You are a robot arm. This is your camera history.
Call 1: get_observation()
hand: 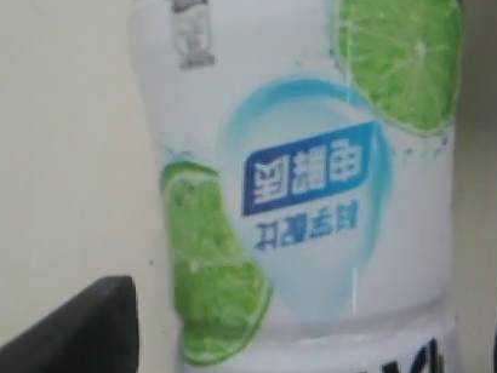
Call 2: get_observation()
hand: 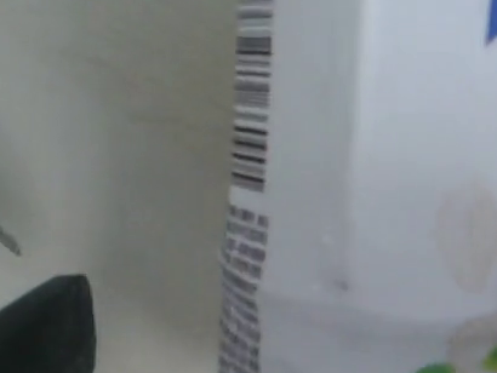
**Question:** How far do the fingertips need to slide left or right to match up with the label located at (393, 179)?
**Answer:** To be in line with the label located at (393, 179), the fingertips should slide 0.4 inches to the right.

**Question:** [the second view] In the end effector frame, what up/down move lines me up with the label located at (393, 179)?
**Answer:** In the gripper frame, the vertical correction needed to align with the label located at (393, 179) is 1.6 inches up.

